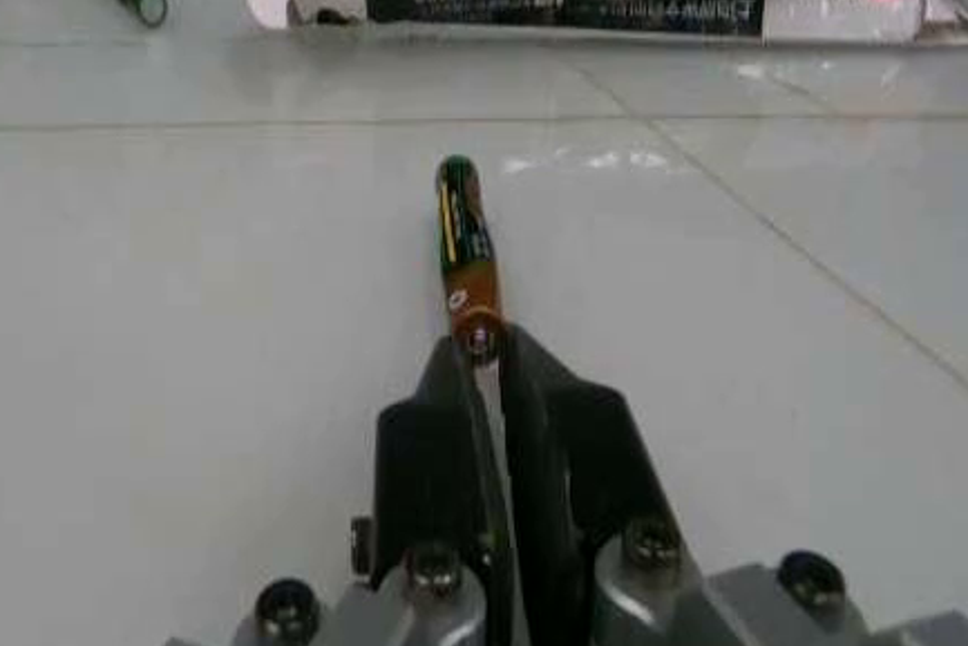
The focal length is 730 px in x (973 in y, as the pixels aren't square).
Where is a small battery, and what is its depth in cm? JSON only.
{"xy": [468, 251], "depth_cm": 14.6}
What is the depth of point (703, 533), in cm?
11.8
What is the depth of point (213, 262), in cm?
16.4
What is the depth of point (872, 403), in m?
0.13
